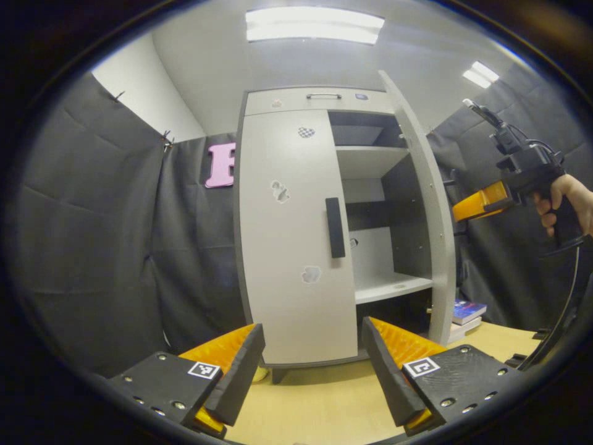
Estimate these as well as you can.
I'm trying to figure out if the black vertical handle at column 335, row 227 or the grey shoe cabinet at column 317, row 99 is closer to the camera. Which? Tell me briefly.
=> The black vertical handle is in front.
Distance from the black vertical handle at column 335, row 227 to pixel column 185, row 241? Tell me briefly.
=> They're about 870 mm apart.
Would you say pixel column 213, row 345 or pixel column 185, row 227 is farther from the camera? Tell me briefly.
=> Pixel column 185, row 227, by depth.
